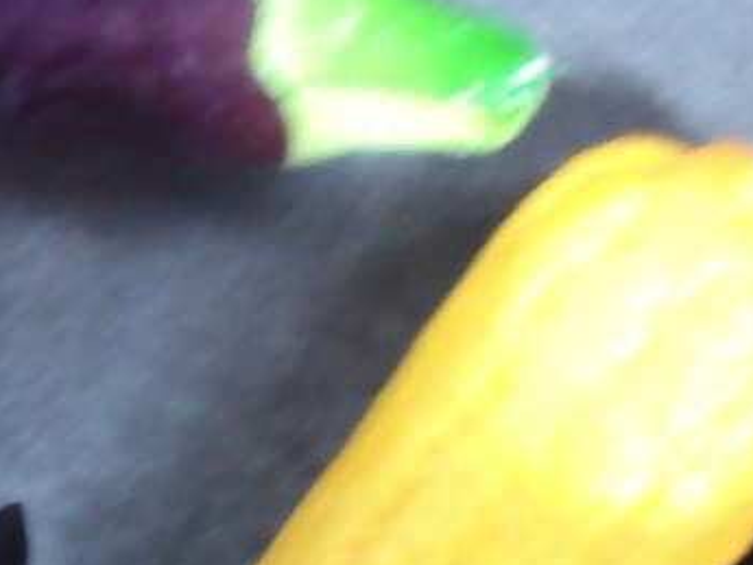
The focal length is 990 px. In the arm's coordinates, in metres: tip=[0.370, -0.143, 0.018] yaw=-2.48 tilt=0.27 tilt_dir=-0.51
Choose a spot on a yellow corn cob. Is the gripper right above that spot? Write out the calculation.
Yellow corn cob: at (518, 550)
Going straight down, the gripper lands at: (361, 533)
Error right in the picture: about 0.019 m
Error up in the picture: about 0.008 m
Picture right, in the arm's axes = (cos(yaw), sin(yaw)) = (cos(-2.48), sin(-2.48)) = (-0.789, -0.614)
Picture up, in the arm's axes = (-sin(yaw), cos(yaw)) = (0.614, -0.789)
Move = error right * picture right + error up * picture up = 0.019 * (-0.789, -0.614) + 0.008 * (0.614, -0.789) = (-0.010, -0.018) m
Goal = tip + move = (0.370, -0.143) + (-0.010, -0.018) = (0.360, -0.161) m
Distance to move = sqrt((-0.010)^2 + (-0.018)^2) = 0.021 m
Lined up (within 0.02 m)? 0.021 >= 0.02, so no
